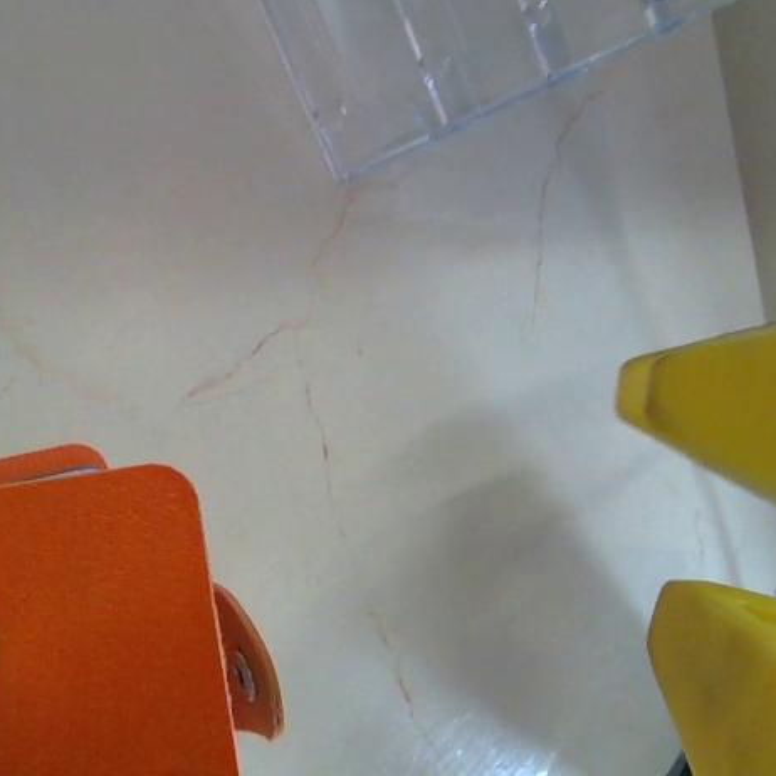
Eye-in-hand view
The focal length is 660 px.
The card holder at [54, 625] sits 3.6 cm from the gripper's fingertips.
